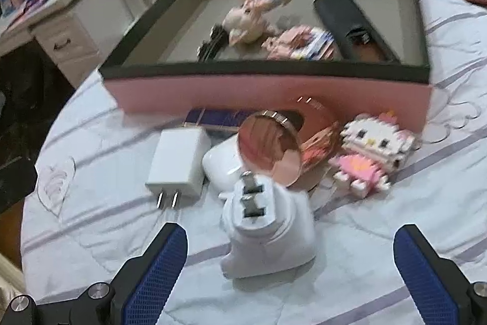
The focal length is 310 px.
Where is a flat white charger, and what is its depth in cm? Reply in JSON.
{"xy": [178, 163], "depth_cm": 21.0}
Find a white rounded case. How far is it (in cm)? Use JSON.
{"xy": [223, 163], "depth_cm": 20.5}
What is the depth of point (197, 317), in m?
0.160
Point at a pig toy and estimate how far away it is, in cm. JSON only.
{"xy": [247, 16], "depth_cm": 27.4}
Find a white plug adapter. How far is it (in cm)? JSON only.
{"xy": [267, 230], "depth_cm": 14.2}
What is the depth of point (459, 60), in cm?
24.3
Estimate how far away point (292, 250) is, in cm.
15.6
